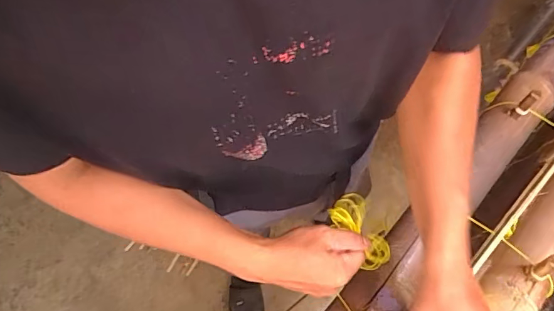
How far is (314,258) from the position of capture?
1.541 ft

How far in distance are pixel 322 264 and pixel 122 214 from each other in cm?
21.7

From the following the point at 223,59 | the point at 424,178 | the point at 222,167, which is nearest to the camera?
the point at 223,59

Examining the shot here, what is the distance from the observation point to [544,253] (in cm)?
53.4

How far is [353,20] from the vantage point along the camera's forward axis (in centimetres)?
28.7

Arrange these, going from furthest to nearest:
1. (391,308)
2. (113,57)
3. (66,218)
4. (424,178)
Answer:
(66,218) > (391,308) > (424,178) > (113,57)

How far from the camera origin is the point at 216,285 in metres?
1.464

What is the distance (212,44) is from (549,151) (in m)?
0.505

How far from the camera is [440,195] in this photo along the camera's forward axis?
1.324ft

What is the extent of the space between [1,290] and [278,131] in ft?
4.892

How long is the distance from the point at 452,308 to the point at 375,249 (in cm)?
15.4

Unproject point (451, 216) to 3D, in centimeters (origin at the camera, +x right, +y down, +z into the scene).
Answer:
(16.5, 5.8, 39.8)

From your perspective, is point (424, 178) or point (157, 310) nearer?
point (424, 178)

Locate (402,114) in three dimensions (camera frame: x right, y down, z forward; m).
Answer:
(0.134, -0.044, 0.451)

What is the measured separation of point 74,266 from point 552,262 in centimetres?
148.6

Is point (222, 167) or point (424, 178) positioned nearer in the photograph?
point (424, 178)

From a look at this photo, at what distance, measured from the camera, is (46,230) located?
1564mm

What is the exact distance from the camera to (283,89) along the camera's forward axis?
0.338 meters

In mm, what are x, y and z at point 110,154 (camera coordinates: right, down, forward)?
(-136, -1, 357)

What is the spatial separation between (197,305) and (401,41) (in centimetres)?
130.5

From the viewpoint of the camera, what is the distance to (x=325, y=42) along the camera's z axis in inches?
11.68

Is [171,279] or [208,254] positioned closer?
[208,254]

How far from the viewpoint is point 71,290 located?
149.1 cm
